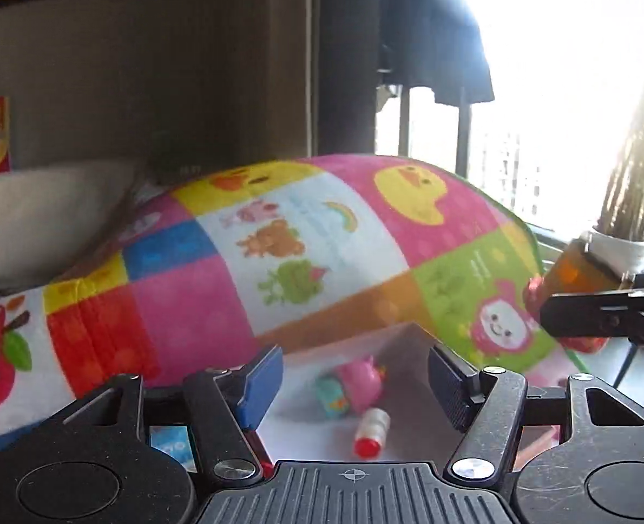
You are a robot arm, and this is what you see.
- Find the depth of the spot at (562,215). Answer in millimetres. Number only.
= 2091
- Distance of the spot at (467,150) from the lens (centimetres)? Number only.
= 259.8
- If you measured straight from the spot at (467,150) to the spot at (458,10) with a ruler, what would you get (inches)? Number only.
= 50.1
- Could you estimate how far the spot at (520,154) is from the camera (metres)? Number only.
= 2.264
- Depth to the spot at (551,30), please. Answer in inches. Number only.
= 67.3
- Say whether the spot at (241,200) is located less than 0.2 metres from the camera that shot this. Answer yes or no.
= No
